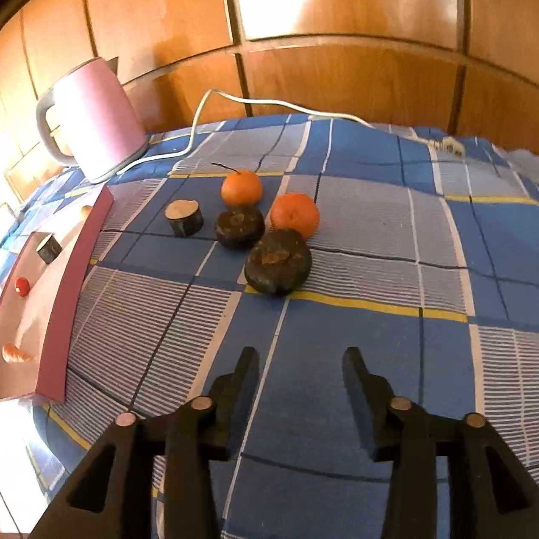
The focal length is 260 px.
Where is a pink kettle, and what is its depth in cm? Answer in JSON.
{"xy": [102, 128], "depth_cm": 28.2}
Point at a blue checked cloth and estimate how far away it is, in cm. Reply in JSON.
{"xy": [481, 285], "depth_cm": 16.9}
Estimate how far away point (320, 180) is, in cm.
25.7
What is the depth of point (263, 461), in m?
0.11
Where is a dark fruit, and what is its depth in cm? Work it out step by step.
Location: (279, 262)
Edge pixels: (259, 291), (301, 235)
Size in pixels = √((301 − 259)² + (291 − 235)²) = 70 px
Physical size ≈ 4.6 cm
Distance from the camera = focal length × physical size / size in pixels = 260 × 4.6 / 70 = 17.1 cm
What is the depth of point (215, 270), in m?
0.20
